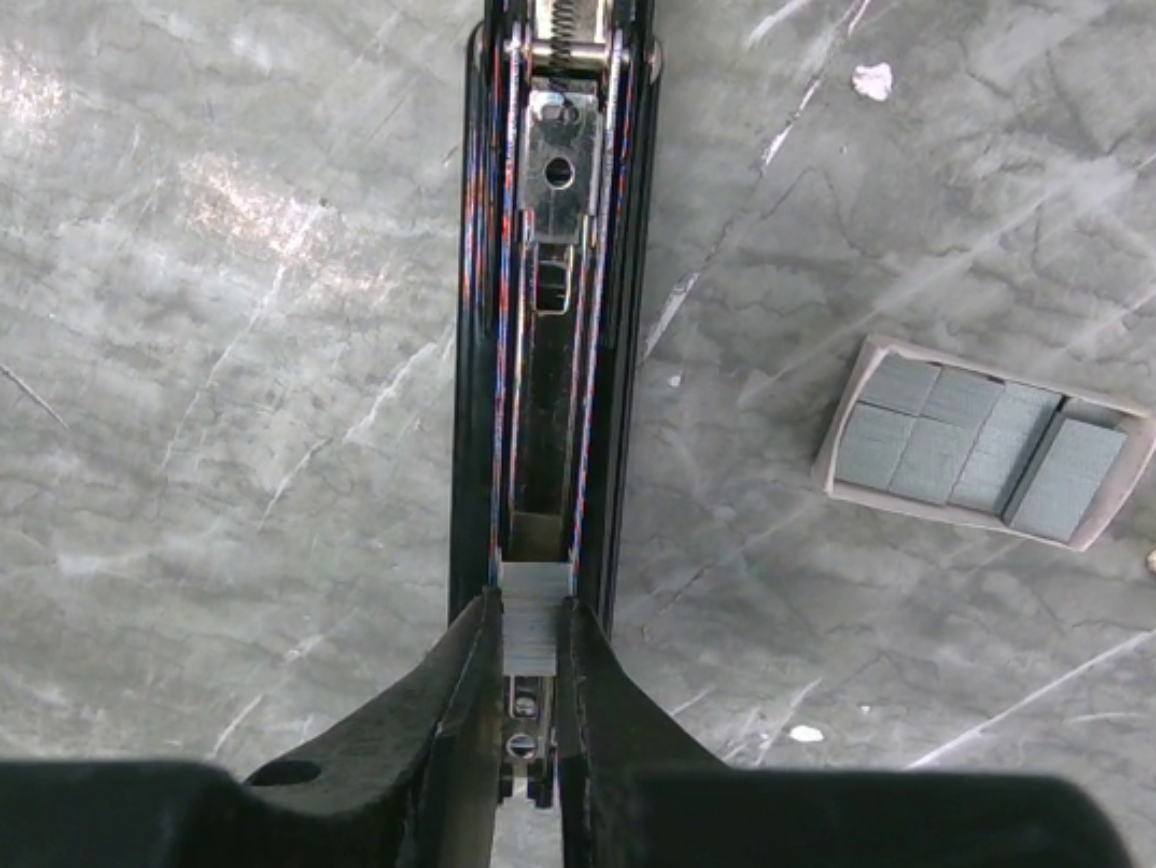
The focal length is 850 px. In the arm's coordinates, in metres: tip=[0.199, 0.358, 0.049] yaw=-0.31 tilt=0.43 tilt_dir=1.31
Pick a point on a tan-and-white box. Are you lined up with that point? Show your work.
Tan-and-white box: at (1144, 431)
Spot straight below the gripper: (531, 606)
Error right in the picture ≈ 0.115 m
Error up in the picture ≈ 0.026 m
Picture right, in the arm's axes = (cos(yaw), sin(yaw)) = (cos(-0.31), sin(-0.31)) = (0.952, -0.305)
Picture up, in the arm's axes = (-sin(yaw), cos(yaw)) = (0.305, 0.952)
Move = error right · picture right + error up · picture up = 0.115 · (0.952, -0.305) + 0.026 · (0.305, 0.952) = (0.117, -0.010) m
Target = tip + move = (0.199, 0.358) + (0.117, -0.010) = (0.316, 0.348) m
Distance to move = √(0.117² + (-0.010)²) = 0.117 m
Lined up (within 0.02 m)? 0.117 ≥ 0.02, so no
